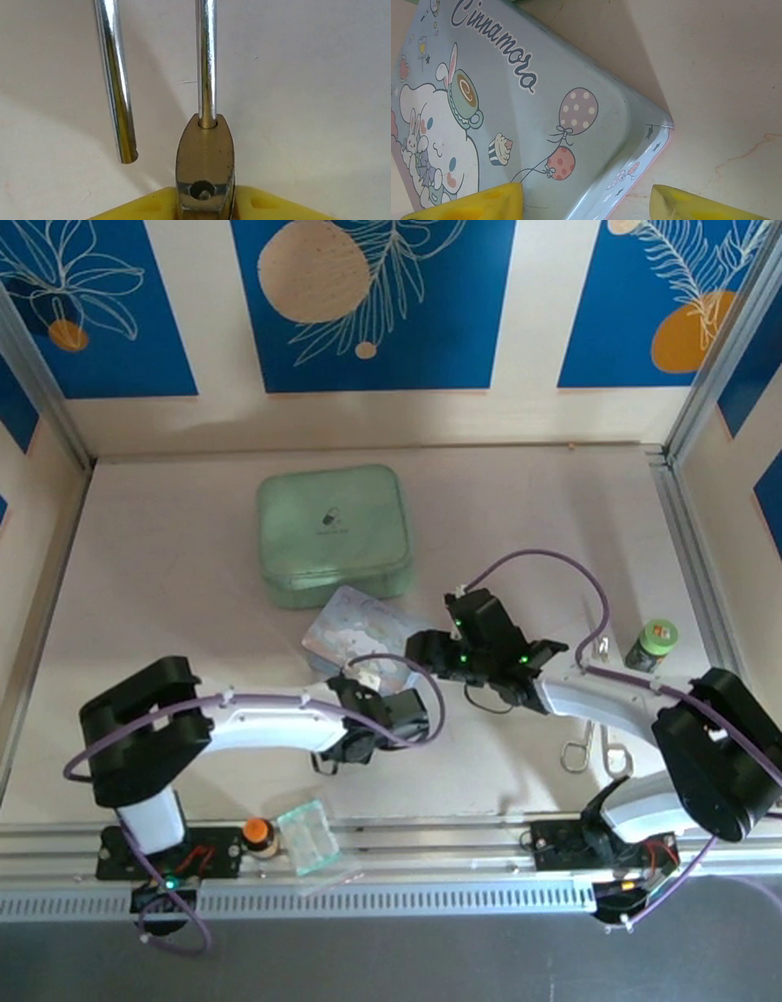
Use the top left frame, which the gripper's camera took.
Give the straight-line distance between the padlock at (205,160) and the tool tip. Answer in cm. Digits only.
1.8
